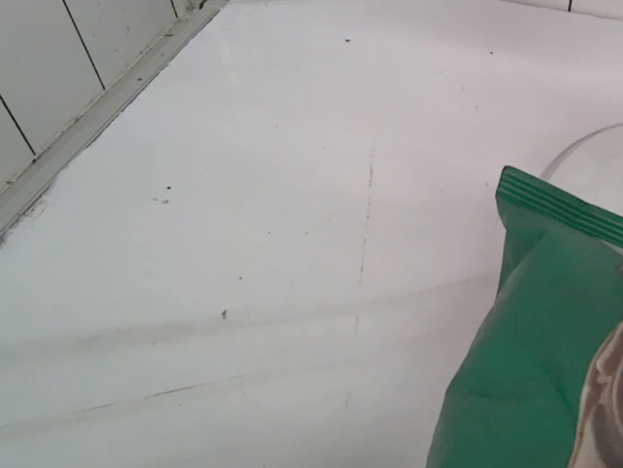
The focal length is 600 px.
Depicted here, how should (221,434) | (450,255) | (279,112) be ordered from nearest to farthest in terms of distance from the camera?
(221,434), (450,255), (279,112)

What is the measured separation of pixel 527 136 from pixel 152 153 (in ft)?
0.56

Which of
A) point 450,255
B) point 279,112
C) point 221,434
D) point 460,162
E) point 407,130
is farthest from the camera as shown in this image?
point 279,112

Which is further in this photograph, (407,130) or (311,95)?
(311,95)

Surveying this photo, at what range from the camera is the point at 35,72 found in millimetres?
372

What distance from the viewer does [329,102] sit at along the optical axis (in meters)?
0.31

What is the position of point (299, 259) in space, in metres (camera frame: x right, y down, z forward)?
(-0.002, 0.009, 0.245)

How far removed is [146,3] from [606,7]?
28.1 centimetres

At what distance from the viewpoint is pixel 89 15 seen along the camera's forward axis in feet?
1.29

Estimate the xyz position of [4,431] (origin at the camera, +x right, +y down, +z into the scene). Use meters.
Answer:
(-0.086, 0.056, 0.223)

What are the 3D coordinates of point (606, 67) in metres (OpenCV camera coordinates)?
(0.159, -0.086, 0.297)

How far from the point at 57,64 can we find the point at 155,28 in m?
0.06

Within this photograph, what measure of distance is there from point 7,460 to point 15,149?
179mm

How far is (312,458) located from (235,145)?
5.87 inches

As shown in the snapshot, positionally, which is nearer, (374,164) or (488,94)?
(374,164)

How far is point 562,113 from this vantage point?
0.28 meters

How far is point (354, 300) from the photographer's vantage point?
22.8 cm

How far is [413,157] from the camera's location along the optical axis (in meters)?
0.27

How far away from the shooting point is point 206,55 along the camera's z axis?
0.35 meters

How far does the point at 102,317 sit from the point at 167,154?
8.5 cm

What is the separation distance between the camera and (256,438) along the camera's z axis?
0.662 ft

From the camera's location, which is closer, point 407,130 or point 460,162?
point 460,162

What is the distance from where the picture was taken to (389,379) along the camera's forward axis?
0.20m
